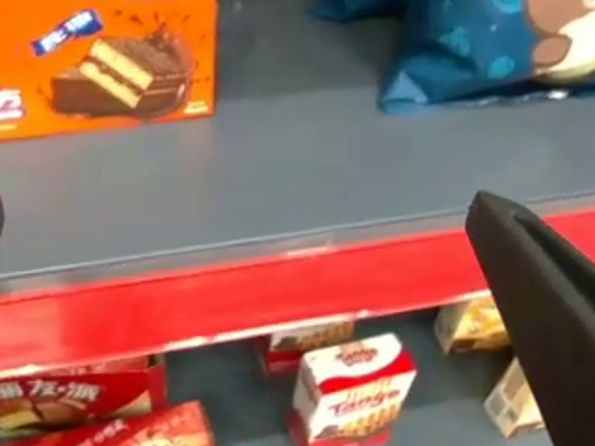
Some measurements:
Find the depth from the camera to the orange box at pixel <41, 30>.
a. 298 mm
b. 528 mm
a.
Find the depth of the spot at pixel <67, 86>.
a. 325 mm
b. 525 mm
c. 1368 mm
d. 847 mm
a.
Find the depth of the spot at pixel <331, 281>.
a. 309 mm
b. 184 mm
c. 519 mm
a.
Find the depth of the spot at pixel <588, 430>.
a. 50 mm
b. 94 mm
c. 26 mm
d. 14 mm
b.
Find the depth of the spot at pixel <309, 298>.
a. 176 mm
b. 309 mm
b.
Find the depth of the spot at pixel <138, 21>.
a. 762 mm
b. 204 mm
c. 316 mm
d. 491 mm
c.
